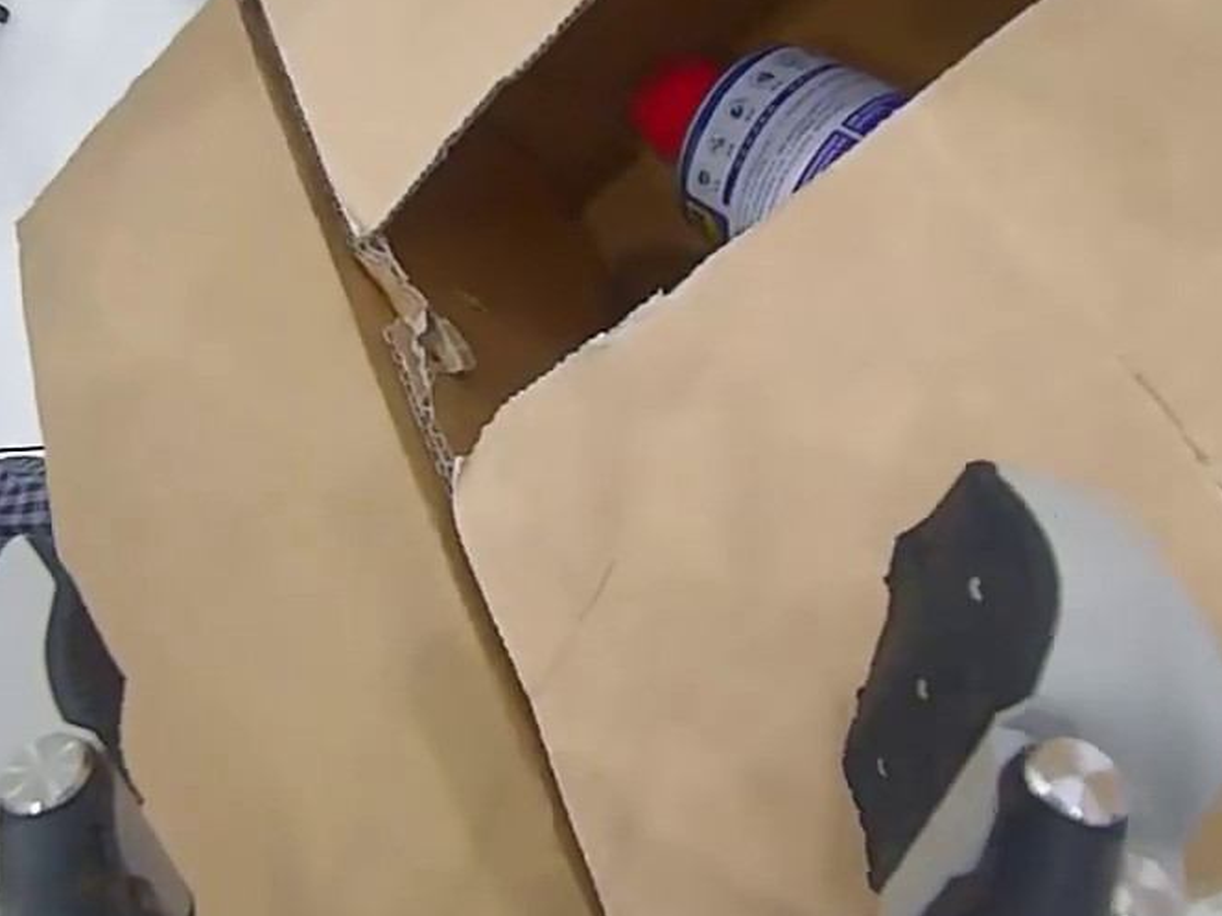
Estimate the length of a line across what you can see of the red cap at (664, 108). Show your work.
True size ≈ 3.1 cm
Edges: (646, 142), (691, 58)
Apparent size = √((691 − 646)² + (142 − 58)²) = 95 px
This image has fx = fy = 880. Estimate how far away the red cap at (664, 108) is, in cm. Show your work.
Depth = focal length × true size ÷ apparent size = 880 × 3.1 ÷ 95 = 28.7 cm
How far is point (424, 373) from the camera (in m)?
0.20
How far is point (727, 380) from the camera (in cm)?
14.7
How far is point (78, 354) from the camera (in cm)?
27.1
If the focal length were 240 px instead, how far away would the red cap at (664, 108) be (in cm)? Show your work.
Depth = focal length × true size ÷ apparent size = 240 × 3.1 ÷ 95 = 7.8 cm
